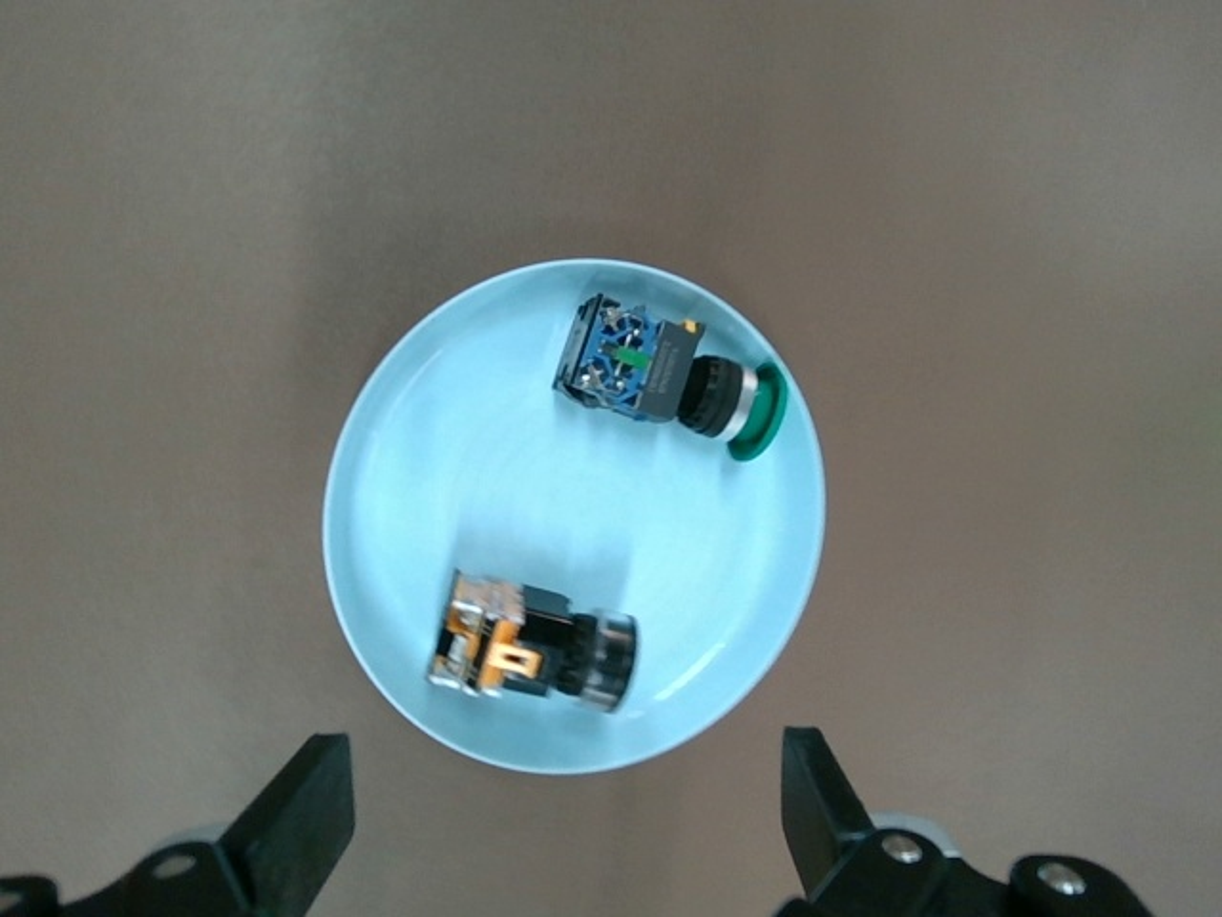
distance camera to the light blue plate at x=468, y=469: 26.3 centimeters.
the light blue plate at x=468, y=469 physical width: 18.4 centimeters.
